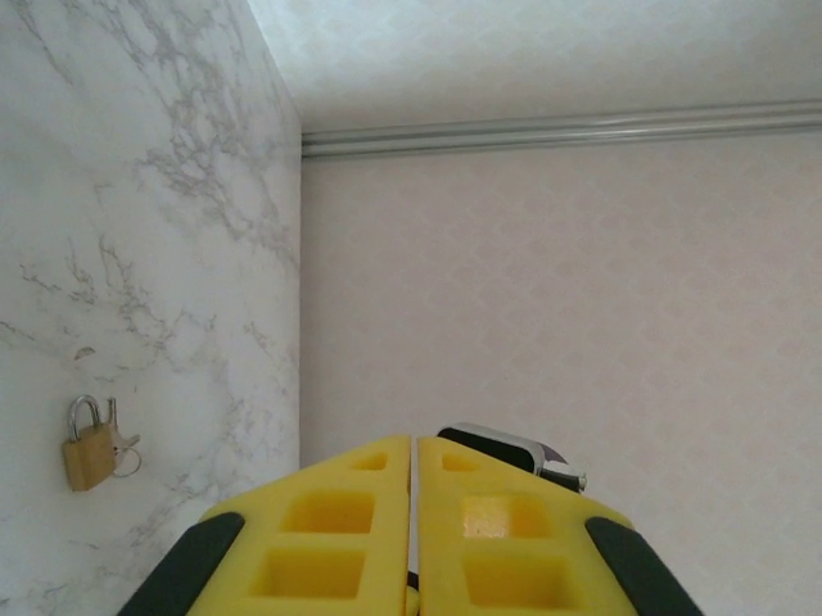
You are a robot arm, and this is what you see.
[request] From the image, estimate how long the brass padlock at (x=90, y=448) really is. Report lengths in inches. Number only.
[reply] 1.7
